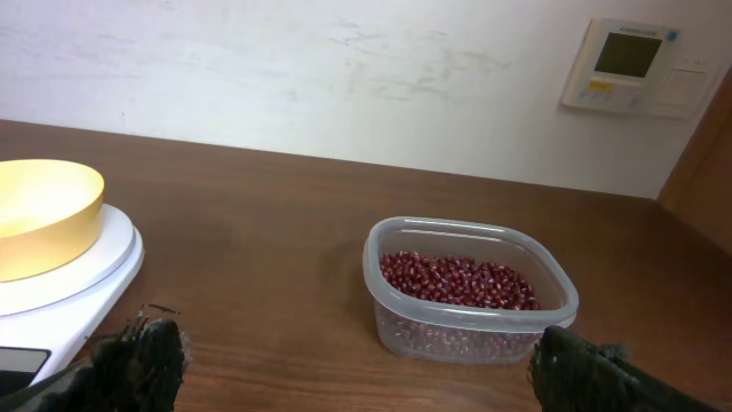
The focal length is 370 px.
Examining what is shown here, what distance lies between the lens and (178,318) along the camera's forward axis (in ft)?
0.988

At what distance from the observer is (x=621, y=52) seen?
1.763ft

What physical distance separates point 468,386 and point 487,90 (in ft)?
1.446

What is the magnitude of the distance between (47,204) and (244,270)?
17.9 centimetres

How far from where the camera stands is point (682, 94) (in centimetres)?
56.9

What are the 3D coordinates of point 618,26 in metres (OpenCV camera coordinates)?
(0.362, -0.253, 0.521)

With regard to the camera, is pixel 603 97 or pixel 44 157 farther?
pixel 603 97

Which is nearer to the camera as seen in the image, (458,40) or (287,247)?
(287,247)

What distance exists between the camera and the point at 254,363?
27.5cm

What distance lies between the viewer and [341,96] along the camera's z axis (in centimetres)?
57.5

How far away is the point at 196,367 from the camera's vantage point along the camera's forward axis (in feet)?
0.871

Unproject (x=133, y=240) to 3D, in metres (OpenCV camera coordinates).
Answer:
(-0.203, 0.032, 0.326)

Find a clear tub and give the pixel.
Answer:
(459, 332)

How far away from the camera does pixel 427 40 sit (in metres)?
0.536

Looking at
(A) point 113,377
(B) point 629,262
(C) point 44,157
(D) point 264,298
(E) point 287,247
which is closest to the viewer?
(A) point 113,377

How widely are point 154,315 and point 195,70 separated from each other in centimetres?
39.5

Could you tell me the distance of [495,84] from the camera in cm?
56.6

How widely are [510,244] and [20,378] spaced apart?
370 millimetres
